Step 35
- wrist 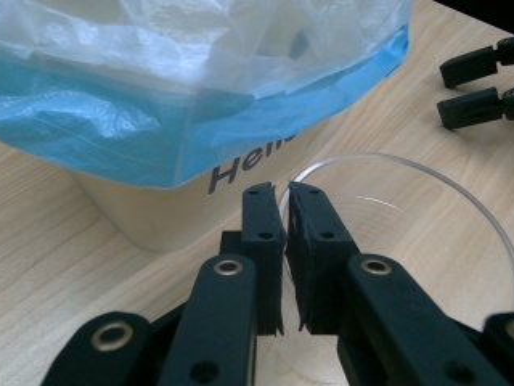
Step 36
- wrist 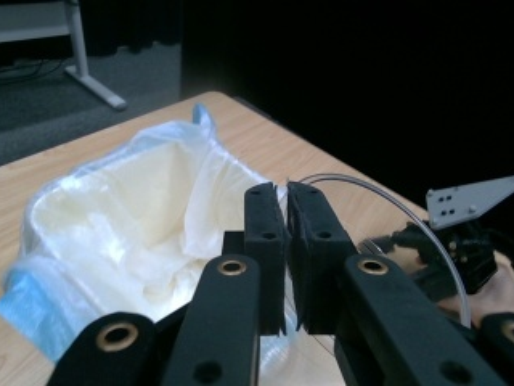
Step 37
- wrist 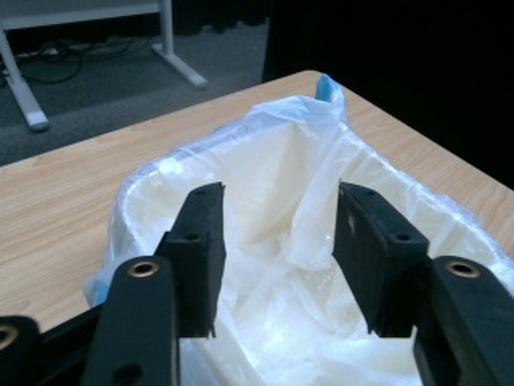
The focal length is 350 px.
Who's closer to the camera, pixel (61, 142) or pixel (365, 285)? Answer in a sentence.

Of the two, pixel (61, 142) and pixel (365, 285), the one nearest the camera is pixel (365, 285).

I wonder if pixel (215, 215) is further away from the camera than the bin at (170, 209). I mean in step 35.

yes

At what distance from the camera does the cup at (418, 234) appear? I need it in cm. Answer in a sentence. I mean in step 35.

In camera coordinates, the cup at (418, 234) has a depth of 22.0cm.

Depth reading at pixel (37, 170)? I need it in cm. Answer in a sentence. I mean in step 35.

The camera is separated from pixel (37, 170) by 21.4cm.

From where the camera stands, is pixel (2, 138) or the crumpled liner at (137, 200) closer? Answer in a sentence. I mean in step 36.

Pixel (2, 138) and the crumpled liner at (137, 200) differ in depth, and the closer of them is the crumpled liner at (137, 200).

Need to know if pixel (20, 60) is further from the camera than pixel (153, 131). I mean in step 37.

yes

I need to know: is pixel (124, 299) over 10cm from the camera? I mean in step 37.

no

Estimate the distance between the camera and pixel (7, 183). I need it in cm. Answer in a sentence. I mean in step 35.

Pixel (7, 183) is at a depth of 20.6cm.

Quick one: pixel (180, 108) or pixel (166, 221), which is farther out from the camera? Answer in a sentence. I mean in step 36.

Between pixel (166, 221) and pixel (180, 108), the object deeper in the scene is pixel (180, 108).

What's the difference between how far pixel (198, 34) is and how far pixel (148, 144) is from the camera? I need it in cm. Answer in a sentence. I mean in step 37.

Depth-wise, pixel (198, 34) exceeds pixel (148, 144) by 166.5cm.

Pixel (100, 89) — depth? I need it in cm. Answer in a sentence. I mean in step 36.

The photo places pixel (100, 89) at a depth of 168.8cm.

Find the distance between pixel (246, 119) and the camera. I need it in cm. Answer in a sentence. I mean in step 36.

The camera's distance to pixel (246, 119) comes out to 64.5cm.

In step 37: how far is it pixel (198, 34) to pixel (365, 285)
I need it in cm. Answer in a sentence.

Pixel (198, 34) and pixel (365, 285) are 226.1cm apart.

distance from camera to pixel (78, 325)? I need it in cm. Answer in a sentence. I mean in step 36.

The distance between the lens and pixel (78, 325) is 17.4cm.

